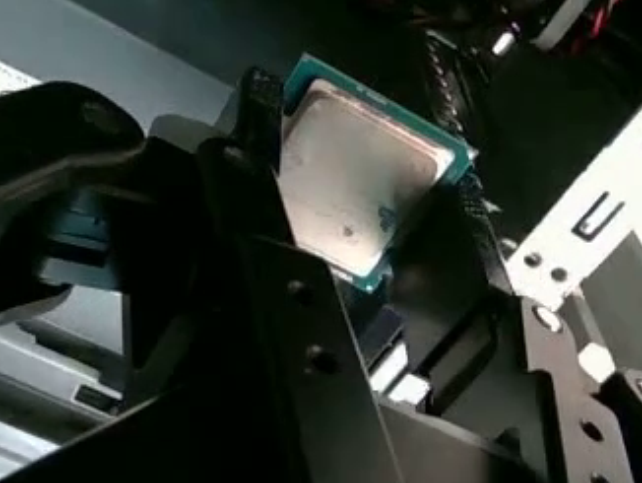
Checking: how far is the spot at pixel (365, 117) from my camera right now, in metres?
0.141 metres
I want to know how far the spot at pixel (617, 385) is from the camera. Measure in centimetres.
11.8 centimetres
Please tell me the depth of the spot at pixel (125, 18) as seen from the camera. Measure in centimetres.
16.0 centimetres
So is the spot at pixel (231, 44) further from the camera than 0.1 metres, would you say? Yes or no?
Yes
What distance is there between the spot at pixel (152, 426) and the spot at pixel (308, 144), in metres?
0.078 metres
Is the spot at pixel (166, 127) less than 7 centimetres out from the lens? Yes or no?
No
